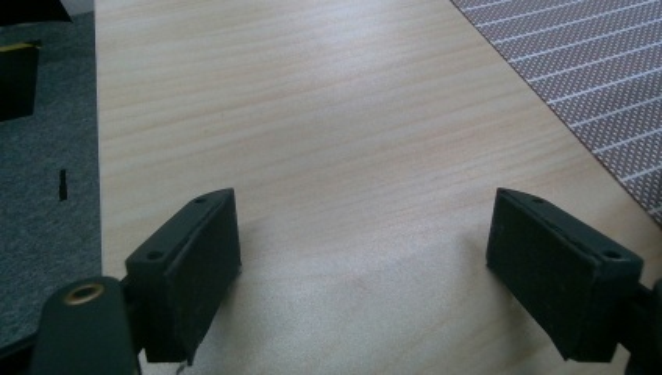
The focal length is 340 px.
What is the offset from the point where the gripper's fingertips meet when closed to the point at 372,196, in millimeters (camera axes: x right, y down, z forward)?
(4, -5, 0)

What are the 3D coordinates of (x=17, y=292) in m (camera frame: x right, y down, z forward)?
(-0.708, 0.238, 0.760)

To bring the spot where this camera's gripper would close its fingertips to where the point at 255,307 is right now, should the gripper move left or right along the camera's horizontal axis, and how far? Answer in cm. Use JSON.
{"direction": "left", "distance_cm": 3.1}

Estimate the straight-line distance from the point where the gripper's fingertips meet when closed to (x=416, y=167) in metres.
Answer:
0.025

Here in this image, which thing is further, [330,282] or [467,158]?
[467,158]

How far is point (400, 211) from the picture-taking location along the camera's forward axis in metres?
0.111

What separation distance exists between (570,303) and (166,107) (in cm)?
14.1

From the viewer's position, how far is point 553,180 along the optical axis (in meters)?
0.117

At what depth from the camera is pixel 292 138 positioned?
12.6 centimetres

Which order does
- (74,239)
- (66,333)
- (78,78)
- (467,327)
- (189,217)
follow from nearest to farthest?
(66,333), (189,217), (467,327), (74,239), (78,78)

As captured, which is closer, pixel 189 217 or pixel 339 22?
pixel 189 217

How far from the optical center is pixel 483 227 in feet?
0.357

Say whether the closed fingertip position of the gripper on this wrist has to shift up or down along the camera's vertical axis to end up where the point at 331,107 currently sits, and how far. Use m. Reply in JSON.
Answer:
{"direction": "up", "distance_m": 0.039}

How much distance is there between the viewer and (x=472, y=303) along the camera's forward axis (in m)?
0.097

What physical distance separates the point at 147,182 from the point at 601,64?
0.624 ft

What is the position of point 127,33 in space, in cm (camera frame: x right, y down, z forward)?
(-9.4, -7.1, 15.5)

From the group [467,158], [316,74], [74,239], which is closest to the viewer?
[467,158]

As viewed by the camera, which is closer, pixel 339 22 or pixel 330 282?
pixel 330 282

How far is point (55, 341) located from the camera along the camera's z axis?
45 mm

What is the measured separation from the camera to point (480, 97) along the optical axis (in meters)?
0.136

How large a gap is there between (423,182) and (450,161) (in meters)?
0.014

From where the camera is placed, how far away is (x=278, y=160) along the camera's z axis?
0.397 ft

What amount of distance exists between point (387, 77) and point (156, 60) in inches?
3.94

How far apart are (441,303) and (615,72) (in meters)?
0.130

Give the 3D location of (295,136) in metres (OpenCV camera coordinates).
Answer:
(-0.013, -0.019, 0.126)

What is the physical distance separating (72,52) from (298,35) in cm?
137.3

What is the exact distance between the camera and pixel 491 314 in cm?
9.6
